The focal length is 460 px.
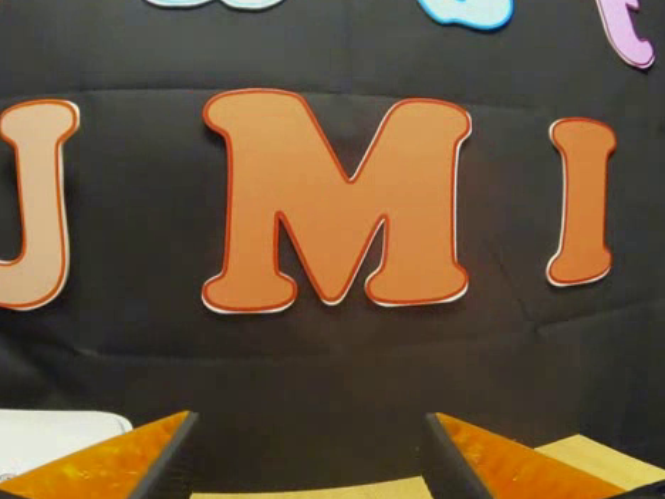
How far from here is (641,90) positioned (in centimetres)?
64.6

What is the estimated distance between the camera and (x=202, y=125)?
50.3 centimetres

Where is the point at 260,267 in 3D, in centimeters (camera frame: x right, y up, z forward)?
(-8.4, -2.6, 53.1)

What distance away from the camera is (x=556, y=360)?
0.664 m

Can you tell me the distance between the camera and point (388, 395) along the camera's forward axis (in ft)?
1.987

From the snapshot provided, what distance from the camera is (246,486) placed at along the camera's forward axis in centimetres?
58.8

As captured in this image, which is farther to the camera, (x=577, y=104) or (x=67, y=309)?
(x=577, y=104)

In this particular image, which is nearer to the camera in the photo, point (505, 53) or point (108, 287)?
point (108, 287)

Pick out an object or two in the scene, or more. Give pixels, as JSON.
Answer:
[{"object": "white garbage bin", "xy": [9, 445]}]

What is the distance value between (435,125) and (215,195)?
294 mm

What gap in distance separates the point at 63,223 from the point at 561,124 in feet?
2.294

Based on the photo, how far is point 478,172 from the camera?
0.581 m

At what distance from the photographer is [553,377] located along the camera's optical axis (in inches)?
26.41

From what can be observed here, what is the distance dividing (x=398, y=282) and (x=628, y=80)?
58.9cm

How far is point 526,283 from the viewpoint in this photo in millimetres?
621

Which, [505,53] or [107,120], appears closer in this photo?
[107,120]

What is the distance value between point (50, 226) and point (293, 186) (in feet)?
1.009

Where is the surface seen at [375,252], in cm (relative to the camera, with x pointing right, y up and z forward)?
(5.4, -0.5, 56.2)
